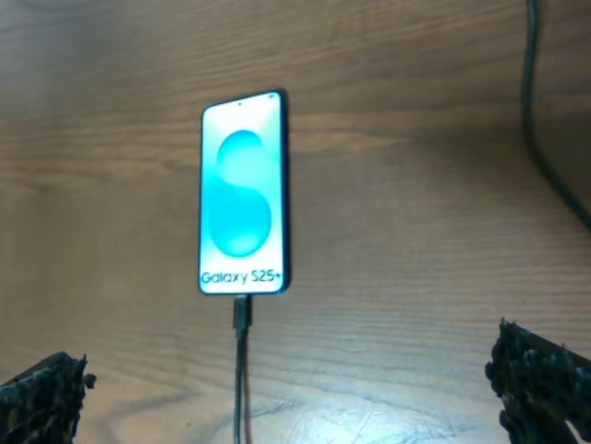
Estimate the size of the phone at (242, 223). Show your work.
Actual size ≈ 15.6 cm
Edges: (241, 98), (244, 293)
Apparent size = √((244 − 241)² + (293 − 98)²) = 195 px
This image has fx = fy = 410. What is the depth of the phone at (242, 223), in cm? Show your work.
Depth = focal length × actual size / apparent size = 410 × 15.6 / 195 = 32.8 cm
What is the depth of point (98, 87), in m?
0.423
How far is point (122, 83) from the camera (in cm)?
40.9
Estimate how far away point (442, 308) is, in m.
0.260
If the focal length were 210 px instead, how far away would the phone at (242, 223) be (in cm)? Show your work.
Depth = focal length × actual size / apparent size = 210 × 15.6 / 195 = 16.8 cm
